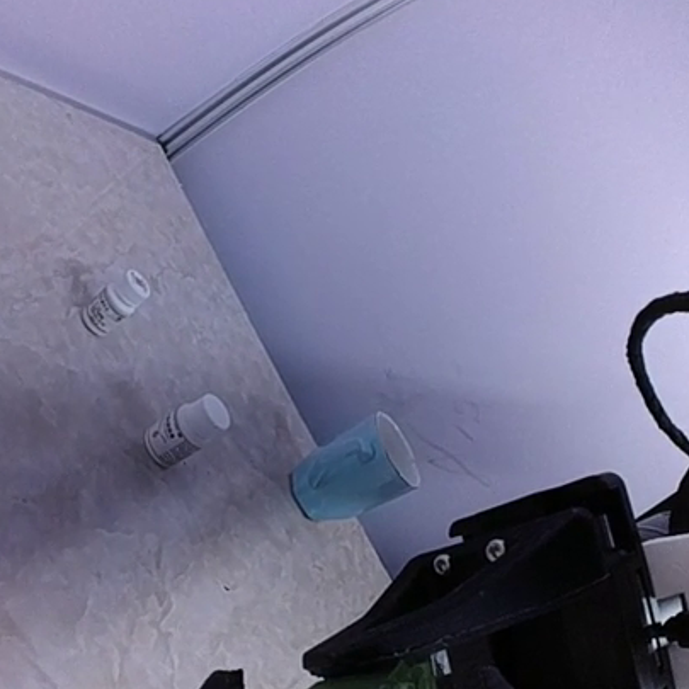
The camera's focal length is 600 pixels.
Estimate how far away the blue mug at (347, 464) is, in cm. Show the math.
Physical span ≈ 7.6 cm
Edges: (333, 441), (373, 508)
Span in pixels = √((373 − 333)² + (508 − 441)²) = 78 px
Distance = focal length × physical span ÷ span in pixels = 600 × 7.6 ÷ 78 = 58.5 cm
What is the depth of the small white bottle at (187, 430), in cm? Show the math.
Physical span ≈ 3.3 cm
Edges: (173, 410), (199, 448)
Span in pixels = √((199 − 173)² + (448 − 410)²) = 46 px
Distance = focal length × physical span ÷ span in pixels = 600 × 3.3 ÷ 46 = 43.0 cm
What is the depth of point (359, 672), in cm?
11.5
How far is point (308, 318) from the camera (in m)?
0.778
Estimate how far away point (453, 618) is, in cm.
12.6
